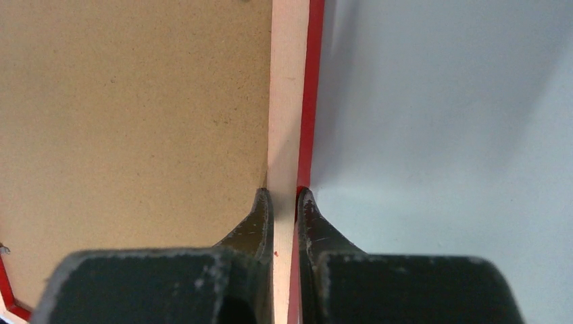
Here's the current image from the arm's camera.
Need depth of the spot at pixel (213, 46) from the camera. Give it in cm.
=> 14.9
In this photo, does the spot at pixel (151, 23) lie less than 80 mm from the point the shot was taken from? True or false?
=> False
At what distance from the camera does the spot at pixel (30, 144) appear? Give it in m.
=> 0.235
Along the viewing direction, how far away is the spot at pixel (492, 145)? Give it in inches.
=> 4.6
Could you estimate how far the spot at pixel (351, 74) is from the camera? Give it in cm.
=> 13.0
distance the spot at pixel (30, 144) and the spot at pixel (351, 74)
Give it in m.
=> 0.263
